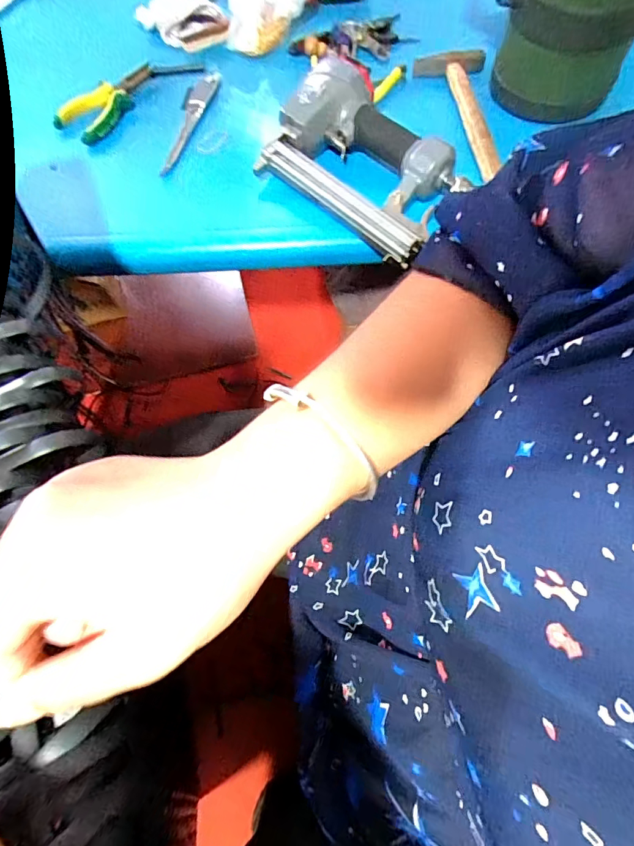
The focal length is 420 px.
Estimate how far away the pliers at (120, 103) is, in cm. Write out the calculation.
Edge pixels: (82, 141), (198, 64)
Physical span across the line of sight ~ 18.4 cm
Span in the image = sqrt((198 - 82)**2 + (141 - 64)**2) = 139 px
Depth = focal length * physical span / span in the image = 420 * 18.4 / 139 = 55.6 cm
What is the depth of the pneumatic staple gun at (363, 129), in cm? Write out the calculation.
Edge pixels: (307, 74), (467, 189)
Physical span across the line of sight ~ 21.8 cm
Span in the image = sqrt((467 - 307)**2 + (189 - 74)**2) = 197 px
Depth = focal length * physical span / span in the image = 420 * 21.8 / 197 = 46.5 cm
